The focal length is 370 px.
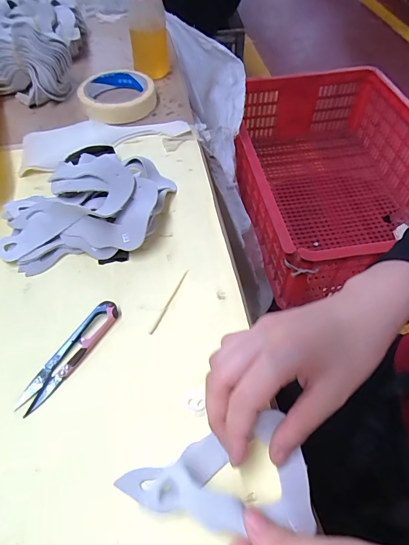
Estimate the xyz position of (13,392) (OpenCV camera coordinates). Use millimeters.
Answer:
(-139, 88, 266)

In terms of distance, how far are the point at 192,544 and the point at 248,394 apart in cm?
9.6

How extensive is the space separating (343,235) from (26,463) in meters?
0.796

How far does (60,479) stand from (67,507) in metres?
0.017

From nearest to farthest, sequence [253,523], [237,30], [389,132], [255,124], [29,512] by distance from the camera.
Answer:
1. [253,523]
2. [29,512]
3. [389,132]
4. [255,124]
5. [237,30]

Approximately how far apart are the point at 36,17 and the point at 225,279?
0.503 meters

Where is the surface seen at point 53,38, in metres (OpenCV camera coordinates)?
(-0.188, -0.291, 0.457)

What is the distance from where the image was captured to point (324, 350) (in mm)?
219

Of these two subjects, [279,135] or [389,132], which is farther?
[279,135]

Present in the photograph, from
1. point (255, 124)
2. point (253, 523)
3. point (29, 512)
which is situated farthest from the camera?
point (255, 124)

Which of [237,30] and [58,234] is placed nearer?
[58,234]

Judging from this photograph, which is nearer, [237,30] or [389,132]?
[389,132]

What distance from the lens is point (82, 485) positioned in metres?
0.233

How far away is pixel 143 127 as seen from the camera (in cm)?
45.8

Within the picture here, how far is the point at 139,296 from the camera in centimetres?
31.5

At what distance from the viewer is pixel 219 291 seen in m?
0.314

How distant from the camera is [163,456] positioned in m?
0.244

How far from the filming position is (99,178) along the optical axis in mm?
336

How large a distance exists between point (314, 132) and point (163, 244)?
2.940 feet

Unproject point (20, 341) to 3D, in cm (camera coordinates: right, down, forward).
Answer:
(-14.6, 5.5, 29.0)

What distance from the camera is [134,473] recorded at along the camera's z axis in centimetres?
23.8

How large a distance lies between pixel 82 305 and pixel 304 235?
2.177 ft

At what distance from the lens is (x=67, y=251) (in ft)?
1.111
